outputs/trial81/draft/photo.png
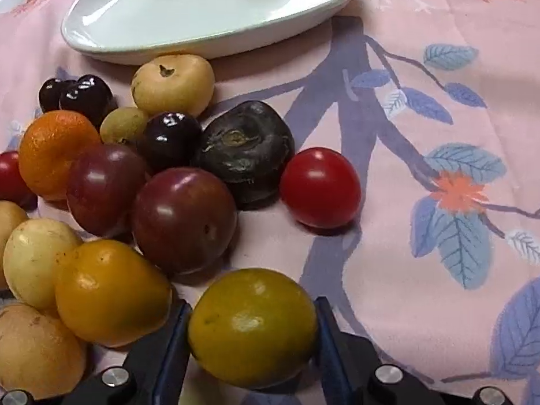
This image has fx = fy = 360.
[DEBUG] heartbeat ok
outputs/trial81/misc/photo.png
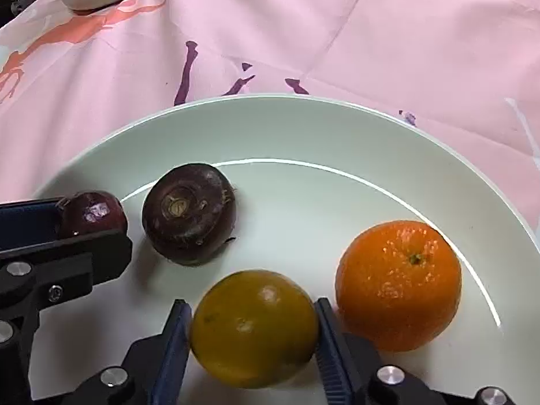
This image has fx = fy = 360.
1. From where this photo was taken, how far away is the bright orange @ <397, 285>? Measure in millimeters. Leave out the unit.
102
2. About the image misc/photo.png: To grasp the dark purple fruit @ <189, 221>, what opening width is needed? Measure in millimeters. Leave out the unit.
43
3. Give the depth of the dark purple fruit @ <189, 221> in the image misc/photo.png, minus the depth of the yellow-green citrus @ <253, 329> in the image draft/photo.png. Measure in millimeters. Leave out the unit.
47
